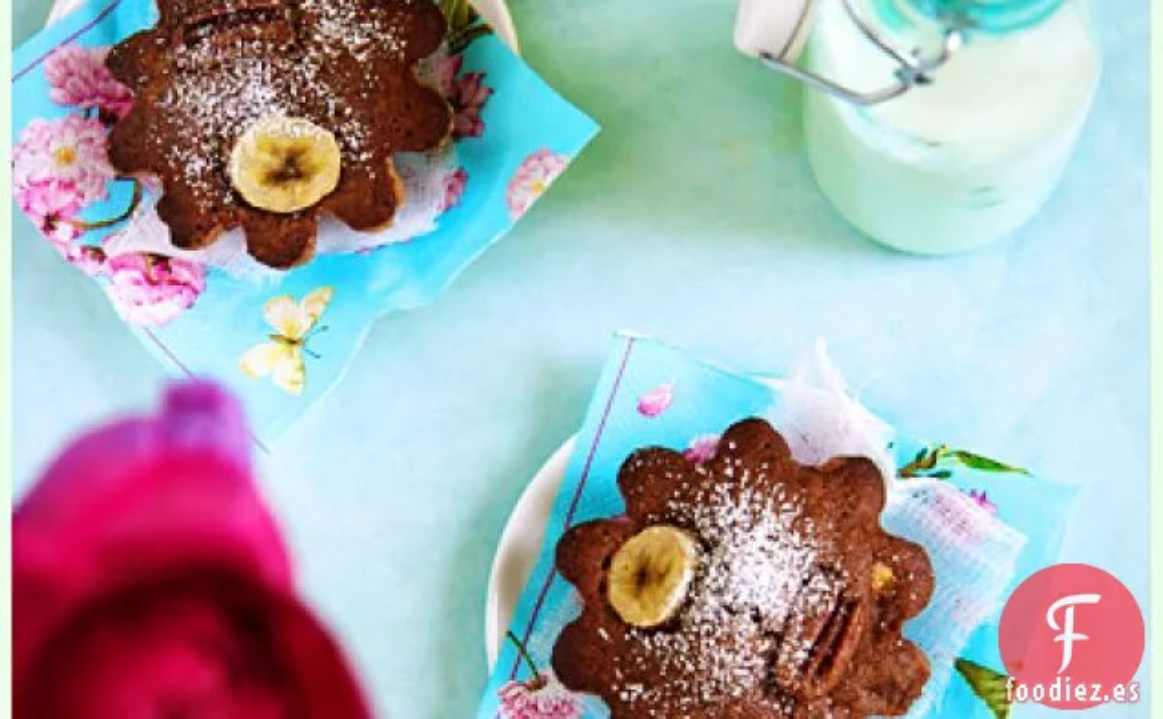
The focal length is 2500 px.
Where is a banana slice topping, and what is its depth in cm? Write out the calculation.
Position in the image: (284, 163)
Opposite edges: (229, 169), (341, 160)
Size in the image = √((341 − 229)² + (169 − 160)²) = 112 px
True size ≈ 3.0 cm
Depth = focal length × true size ÷ size in the image = 2500 × 3.0 ÷ 112 = 67.0 cm
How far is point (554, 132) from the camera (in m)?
0.69
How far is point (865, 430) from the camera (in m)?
0.67
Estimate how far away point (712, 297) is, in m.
0.70
